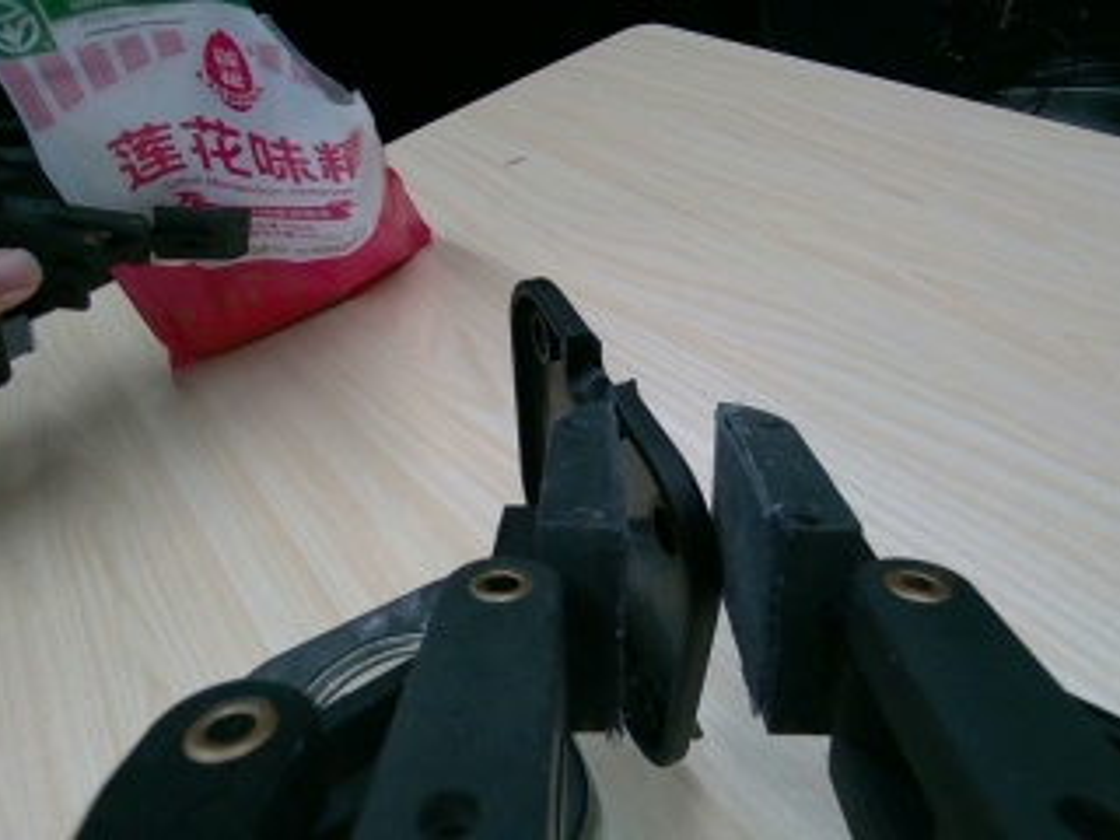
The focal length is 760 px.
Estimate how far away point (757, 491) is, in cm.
8.4
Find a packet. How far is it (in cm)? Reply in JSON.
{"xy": [183, 113], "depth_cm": 29.7}
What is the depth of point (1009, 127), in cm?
44.3
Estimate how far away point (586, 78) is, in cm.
58.6
